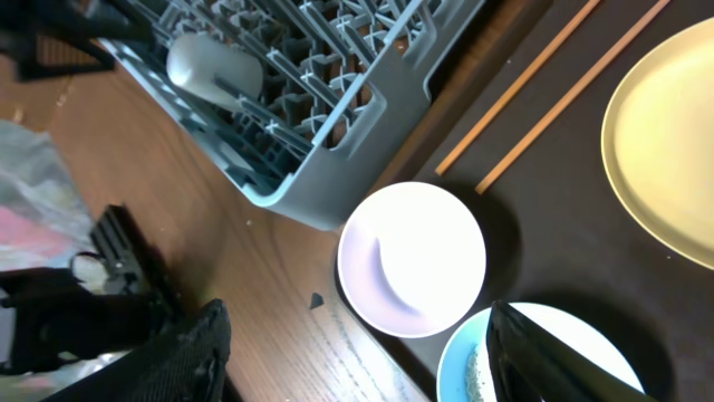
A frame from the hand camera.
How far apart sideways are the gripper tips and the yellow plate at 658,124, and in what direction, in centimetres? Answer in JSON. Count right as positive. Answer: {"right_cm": 22.1}
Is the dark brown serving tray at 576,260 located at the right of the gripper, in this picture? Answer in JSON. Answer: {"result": true}
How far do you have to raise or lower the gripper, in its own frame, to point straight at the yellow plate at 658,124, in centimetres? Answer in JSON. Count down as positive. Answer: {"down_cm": -1.2}
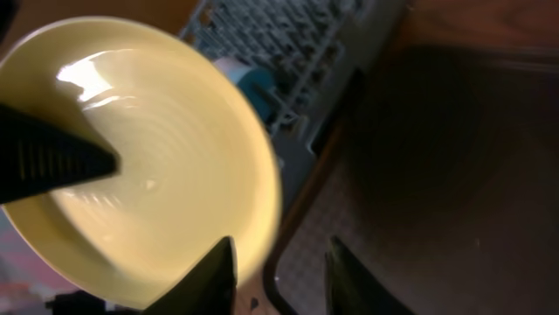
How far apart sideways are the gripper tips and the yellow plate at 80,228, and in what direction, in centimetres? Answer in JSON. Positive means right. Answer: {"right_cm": -14.4}
